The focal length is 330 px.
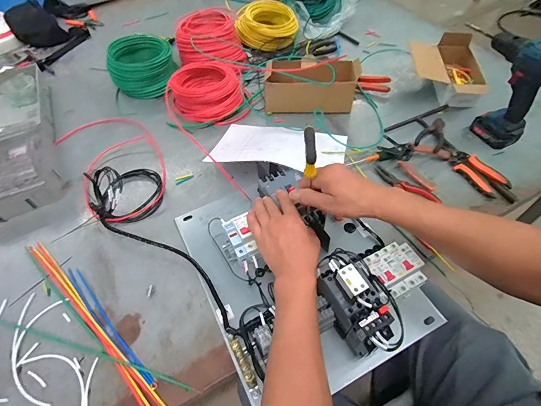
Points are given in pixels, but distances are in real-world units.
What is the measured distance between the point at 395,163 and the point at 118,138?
660mm

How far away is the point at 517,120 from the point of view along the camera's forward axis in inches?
28.36

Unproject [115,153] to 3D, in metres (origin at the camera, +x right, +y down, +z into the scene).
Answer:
(-0.363, -0.117, 0.778)

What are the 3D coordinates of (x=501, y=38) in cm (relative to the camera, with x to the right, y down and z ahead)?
(47.4, -33.7, 67.5)

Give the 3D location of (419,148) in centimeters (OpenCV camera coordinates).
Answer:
(32.6, -11.9, 72.0)

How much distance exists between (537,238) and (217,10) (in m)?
0.95

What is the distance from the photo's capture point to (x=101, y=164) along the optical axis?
0.76 m

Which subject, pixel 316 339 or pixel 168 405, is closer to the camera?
pixel 316 339

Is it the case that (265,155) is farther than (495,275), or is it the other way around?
(265,155)

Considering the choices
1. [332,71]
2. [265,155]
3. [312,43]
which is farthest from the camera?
[312,43]

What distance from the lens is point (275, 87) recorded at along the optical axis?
805 millimetres

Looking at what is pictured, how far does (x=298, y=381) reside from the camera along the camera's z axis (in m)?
0.37

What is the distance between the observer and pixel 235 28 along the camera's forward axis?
985mm

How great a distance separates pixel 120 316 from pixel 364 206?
0.44 meters

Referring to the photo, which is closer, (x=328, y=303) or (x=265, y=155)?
(x=328, y=303)

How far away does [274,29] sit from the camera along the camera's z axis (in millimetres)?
994

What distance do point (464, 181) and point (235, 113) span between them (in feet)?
1.82

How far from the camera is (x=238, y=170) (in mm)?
752

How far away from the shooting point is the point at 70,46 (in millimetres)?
1109

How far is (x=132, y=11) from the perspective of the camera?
1228 millimetres

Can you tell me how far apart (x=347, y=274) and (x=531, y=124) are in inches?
26.80

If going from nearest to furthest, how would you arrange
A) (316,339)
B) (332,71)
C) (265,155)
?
(316,339), (265,155), (332,71)

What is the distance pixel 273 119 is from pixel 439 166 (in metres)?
0.40
